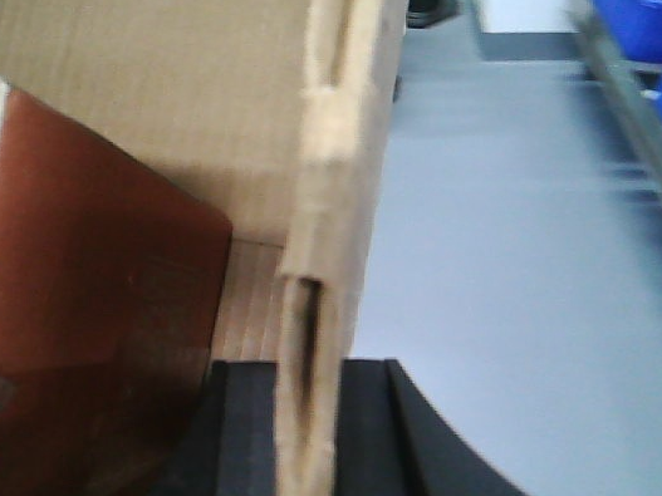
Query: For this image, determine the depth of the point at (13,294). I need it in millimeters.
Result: Around 132mm.
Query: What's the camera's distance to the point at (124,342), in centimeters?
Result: Around 17.8cm.
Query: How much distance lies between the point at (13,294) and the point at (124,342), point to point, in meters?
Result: Around 0.050m.
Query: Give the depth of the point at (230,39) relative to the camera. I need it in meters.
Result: Around 0.273m.
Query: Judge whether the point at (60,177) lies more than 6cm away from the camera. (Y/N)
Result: Y.
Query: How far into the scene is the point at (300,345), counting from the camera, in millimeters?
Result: Around 84mm.
